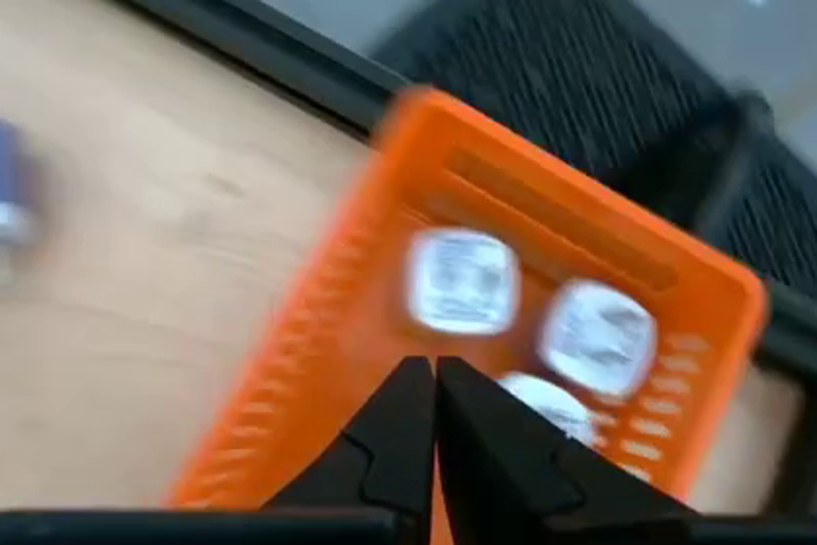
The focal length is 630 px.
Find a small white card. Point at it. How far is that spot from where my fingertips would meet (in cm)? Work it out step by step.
Where the fingertips would meet: pixel (430, 379), depth: about 10.9 cm
Small white card: pixel (466, 268), depth: about 19.0 cm
Forward = object depth - fingertip depth = 19.0 - 10.9 = 8.1 cm
Right of the fingertips: about 1.8 cm
Down from the fingertips: about -2.0 cm
Total distance = sqrt(forward^2 + right^2 + down^2) = sqrt(8.1^2 + 1.8^2 + (-2.0)^2) = 8.5 cm
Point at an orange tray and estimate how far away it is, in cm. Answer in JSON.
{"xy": [460, 174], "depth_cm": 19.7}
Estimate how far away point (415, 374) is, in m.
0.096
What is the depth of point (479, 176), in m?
0.194
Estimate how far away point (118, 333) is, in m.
0.210
